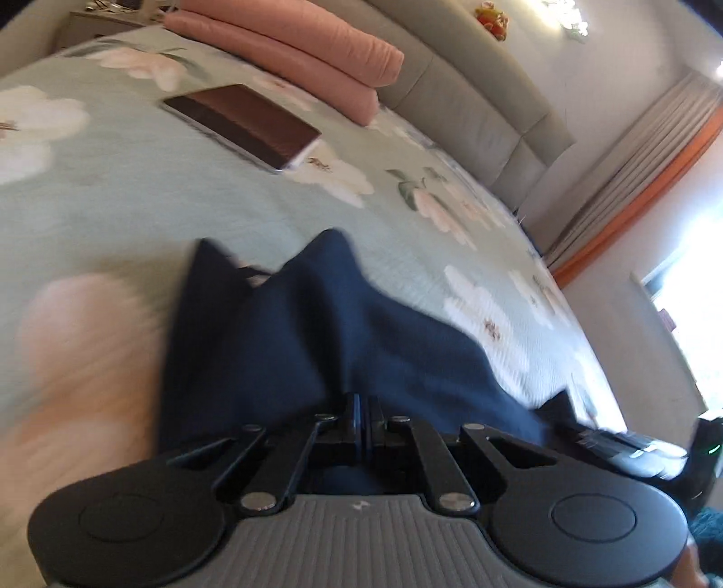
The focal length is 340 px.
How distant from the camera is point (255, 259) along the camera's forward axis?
0.228 m

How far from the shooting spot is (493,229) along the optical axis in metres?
0.925

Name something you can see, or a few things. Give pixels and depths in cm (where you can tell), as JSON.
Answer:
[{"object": "pale green flower-printed quilted bedspread", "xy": [136, 190], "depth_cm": 18.8}, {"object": "dark navy blue cloth garment", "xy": [289, 344]}, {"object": "flat brown rectangular box", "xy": [244, 125], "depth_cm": 35.1}, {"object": "grey padded headboard", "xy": [475, 104], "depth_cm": 125.7}]

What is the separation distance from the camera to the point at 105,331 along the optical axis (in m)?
0.129

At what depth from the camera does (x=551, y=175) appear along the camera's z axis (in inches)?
67.22

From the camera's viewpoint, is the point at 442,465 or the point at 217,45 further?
the point at 217,45

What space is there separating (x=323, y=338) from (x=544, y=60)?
2.009 meters

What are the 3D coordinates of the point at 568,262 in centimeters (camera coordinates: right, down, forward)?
(131.1, -32.6, 174.3)

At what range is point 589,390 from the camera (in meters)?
0.688

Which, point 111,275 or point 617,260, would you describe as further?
point 617,260

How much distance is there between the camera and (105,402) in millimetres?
112

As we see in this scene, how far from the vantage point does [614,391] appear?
1.398 m

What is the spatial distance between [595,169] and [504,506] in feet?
7.909

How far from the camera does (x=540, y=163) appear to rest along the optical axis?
1.518 m

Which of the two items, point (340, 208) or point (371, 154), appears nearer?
point (340, 208)

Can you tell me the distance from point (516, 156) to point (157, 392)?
1860 mm

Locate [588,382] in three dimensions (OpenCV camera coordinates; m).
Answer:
(0.617, 0.179, 0.716)

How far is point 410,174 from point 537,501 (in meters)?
0.731
